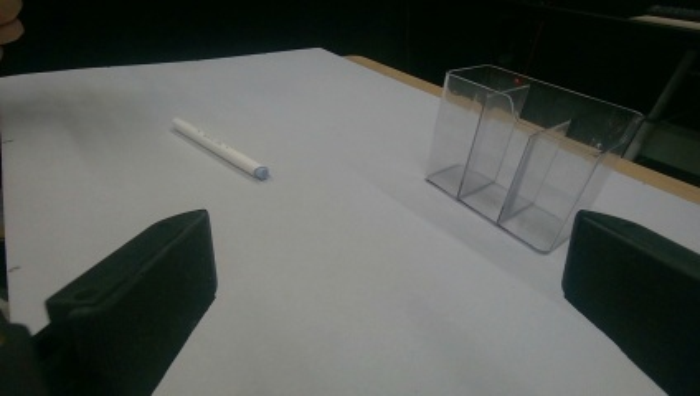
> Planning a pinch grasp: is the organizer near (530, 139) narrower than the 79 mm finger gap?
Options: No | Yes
No
